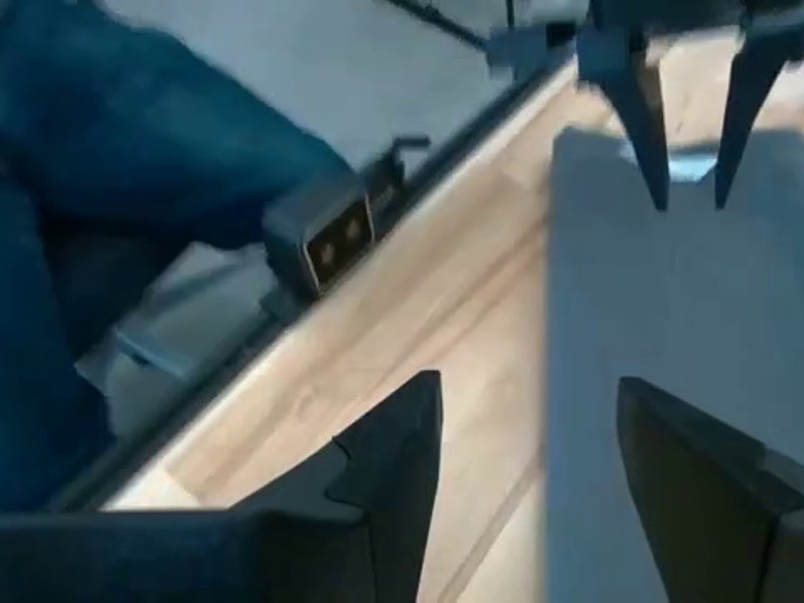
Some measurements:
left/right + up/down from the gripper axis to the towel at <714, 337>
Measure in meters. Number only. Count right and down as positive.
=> (0.110, 0.059)
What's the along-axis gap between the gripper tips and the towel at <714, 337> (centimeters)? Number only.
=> 16.1
